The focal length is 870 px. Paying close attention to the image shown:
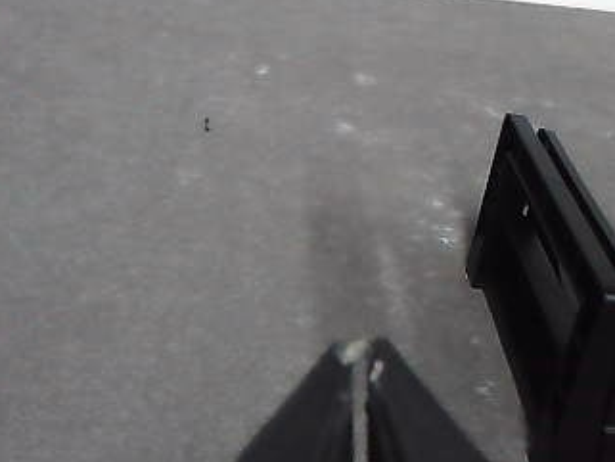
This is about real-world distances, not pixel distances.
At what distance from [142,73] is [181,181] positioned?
12.3cm

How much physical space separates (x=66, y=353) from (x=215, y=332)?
0.05 meters

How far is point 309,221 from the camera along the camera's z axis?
399 millimetres

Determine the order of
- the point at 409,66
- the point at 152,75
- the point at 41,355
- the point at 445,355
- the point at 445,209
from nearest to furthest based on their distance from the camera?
the point at 41,355
the point at 445,355
the point at 445,209
the point at 152,75
the point at 409,66

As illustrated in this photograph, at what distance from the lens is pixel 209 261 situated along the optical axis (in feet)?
1.20

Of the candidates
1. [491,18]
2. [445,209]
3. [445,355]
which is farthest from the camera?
[491,18]

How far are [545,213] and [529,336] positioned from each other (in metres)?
0.05

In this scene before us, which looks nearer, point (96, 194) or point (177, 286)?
point (177, 286)

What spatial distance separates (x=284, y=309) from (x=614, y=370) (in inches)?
5.24

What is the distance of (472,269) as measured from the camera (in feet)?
1.22

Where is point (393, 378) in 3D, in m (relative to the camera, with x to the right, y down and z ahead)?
(0.011, 0.018, 0.109)

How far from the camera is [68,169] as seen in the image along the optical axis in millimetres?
413

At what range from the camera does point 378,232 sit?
398 millimetres

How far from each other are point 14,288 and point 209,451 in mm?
108

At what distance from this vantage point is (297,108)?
1.631ft

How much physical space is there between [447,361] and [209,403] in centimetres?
9.1

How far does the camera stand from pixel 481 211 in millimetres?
362

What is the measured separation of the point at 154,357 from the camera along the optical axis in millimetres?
315

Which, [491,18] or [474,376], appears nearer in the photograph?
[474,376]

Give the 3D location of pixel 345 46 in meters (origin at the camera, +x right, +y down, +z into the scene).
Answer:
(0.026, -0.126, 0.585)

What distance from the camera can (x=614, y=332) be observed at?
0.812 ft

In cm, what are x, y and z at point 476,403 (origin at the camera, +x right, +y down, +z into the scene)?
(6.0, 6.1, 31.2)

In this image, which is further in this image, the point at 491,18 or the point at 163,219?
the point at 491,18
